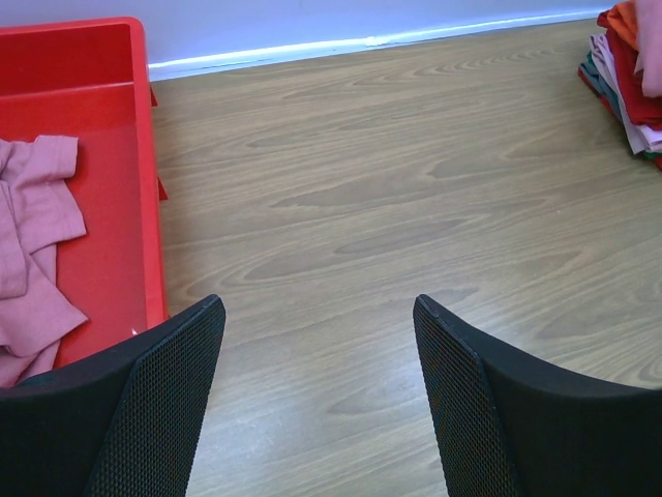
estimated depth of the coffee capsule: Can't see any coffee capsule.
true distance point <185, 135> to the red bin at <114, 124>: 8.5 cm.
